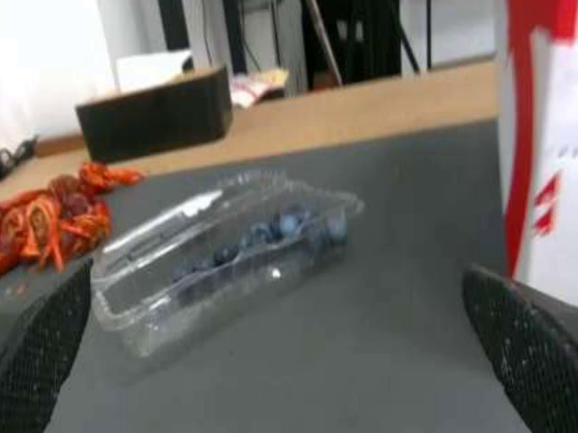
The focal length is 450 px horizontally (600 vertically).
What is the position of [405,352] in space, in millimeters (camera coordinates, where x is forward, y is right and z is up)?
(278, 70, -63)

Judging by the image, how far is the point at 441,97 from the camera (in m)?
0.653

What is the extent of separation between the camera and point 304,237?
365 mm

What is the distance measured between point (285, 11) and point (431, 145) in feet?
5.767

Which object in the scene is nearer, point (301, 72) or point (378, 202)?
point (378, 202)

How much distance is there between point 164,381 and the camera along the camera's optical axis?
28.8cm

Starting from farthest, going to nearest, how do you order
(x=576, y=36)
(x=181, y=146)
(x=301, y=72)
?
(x=301, y=72)
(x=181, y=146)
(x=576, y=36)

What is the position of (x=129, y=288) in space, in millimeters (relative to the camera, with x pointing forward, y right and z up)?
(379, -141, -48)

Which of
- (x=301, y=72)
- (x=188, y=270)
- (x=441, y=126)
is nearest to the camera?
(x=188, y=270)

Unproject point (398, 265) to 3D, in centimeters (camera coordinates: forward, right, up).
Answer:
(35.3, 8.3, -2.9)

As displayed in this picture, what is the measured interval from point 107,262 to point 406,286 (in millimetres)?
267

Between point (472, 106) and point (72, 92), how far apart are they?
2.223 feet

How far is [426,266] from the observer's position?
34.5 cm

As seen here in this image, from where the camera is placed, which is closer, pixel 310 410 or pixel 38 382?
pixel 38 382

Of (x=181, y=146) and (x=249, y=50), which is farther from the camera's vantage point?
(x=249, y=50)

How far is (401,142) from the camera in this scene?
1.801 feet

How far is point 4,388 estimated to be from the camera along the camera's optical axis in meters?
0.071

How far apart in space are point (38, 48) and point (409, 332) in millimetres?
794

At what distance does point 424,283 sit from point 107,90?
2.286ft

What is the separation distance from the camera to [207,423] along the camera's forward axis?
0.255 m

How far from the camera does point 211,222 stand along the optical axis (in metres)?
0.399

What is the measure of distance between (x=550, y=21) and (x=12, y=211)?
21.41 inches

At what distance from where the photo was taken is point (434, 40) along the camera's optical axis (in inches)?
111.59
